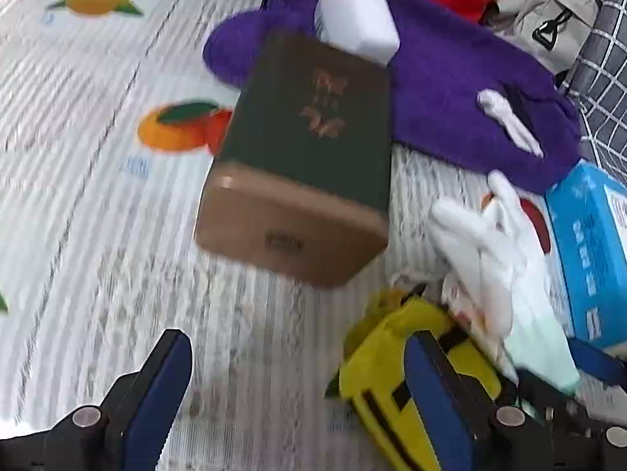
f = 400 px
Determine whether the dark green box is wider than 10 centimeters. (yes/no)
no

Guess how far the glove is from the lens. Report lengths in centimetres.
roughly 22.6 centimeters

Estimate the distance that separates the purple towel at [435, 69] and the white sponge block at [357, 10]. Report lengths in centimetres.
roughly 15.4 centimeters

